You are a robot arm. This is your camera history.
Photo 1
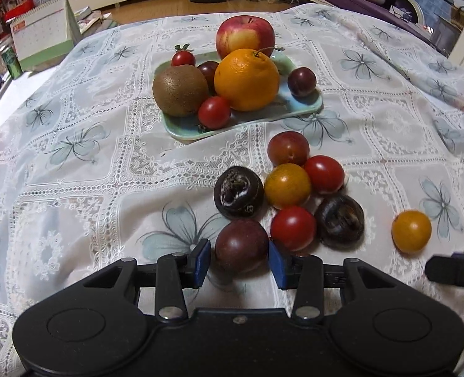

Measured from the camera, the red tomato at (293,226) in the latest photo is 15.6 cm away.
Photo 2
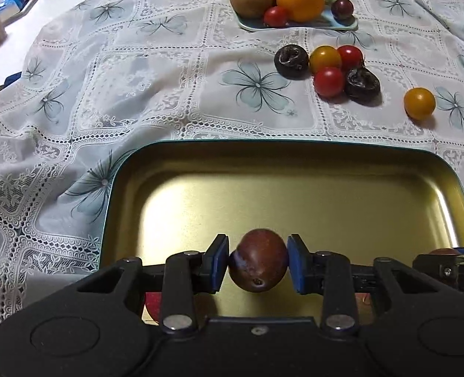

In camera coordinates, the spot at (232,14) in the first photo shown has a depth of 44.1 cm.
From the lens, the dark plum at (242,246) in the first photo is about 15.1 cm away.
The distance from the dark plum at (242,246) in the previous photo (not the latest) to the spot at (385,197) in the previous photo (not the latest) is 15.0 cm.
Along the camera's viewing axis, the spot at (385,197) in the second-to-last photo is 19.0 cm out.
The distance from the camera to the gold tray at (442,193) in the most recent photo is 22.3 cm.
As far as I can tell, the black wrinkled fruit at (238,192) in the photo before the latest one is 17.7 cm from the camera.
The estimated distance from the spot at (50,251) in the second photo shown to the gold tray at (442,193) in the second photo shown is 36.3 cm.
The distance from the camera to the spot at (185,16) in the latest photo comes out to 33.1 cm.
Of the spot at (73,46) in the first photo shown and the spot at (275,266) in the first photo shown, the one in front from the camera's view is the spot at (275,266) in the first photo shown.
